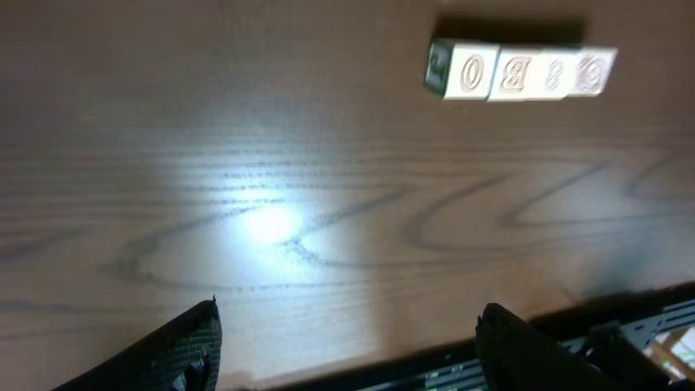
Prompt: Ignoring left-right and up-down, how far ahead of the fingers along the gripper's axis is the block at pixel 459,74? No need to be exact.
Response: 0.14 metres

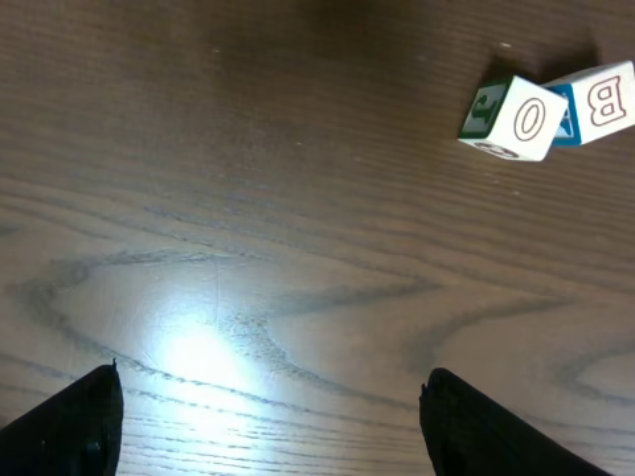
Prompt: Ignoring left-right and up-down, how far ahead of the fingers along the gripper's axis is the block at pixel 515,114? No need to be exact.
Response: 0.13 metres

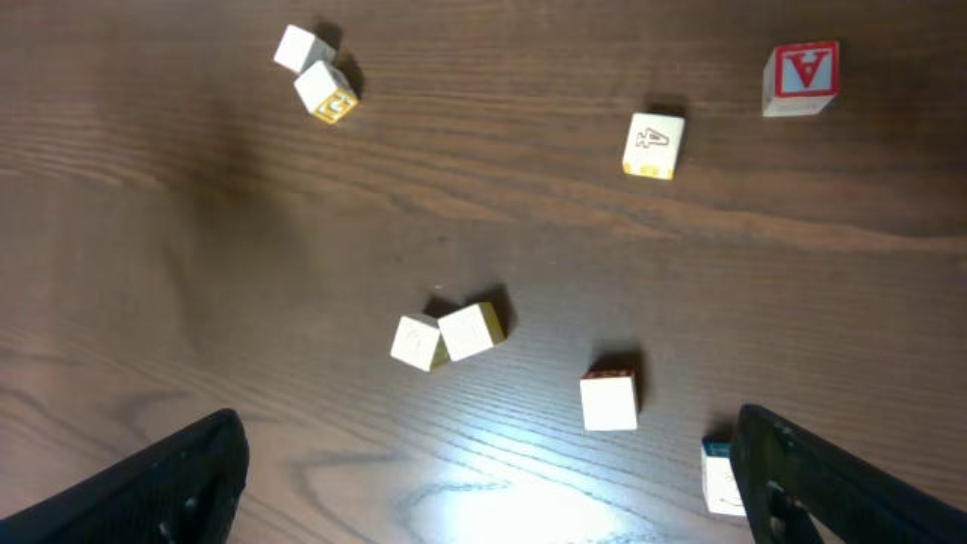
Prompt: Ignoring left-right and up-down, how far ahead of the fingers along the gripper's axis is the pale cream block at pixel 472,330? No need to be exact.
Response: 0.20 metres

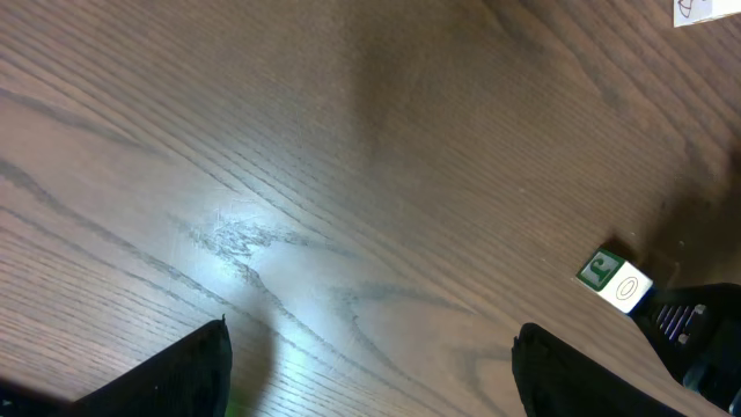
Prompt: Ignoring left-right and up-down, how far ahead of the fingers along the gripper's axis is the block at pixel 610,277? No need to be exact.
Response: 0.15 metres

